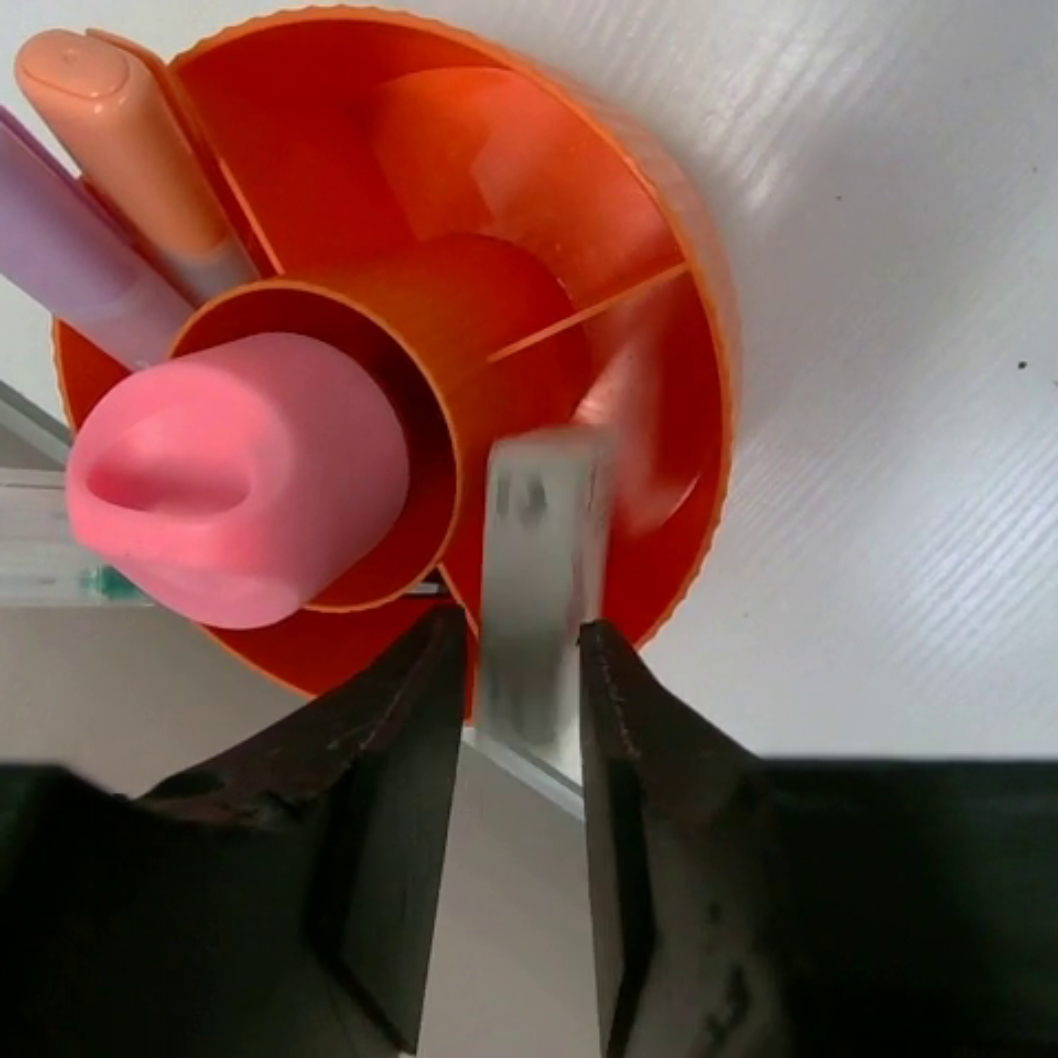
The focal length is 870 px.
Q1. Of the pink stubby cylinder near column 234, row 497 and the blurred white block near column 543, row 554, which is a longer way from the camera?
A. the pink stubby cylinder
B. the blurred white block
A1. B

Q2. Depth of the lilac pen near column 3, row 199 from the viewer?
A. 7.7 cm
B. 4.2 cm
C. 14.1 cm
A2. C

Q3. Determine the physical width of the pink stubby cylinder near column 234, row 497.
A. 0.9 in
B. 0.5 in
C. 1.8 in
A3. C

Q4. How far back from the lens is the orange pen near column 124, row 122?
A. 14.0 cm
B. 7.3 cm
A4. A

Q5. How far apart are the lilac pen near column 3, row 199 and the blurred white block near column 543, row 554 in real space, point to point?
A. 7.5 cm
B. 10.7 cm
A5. B

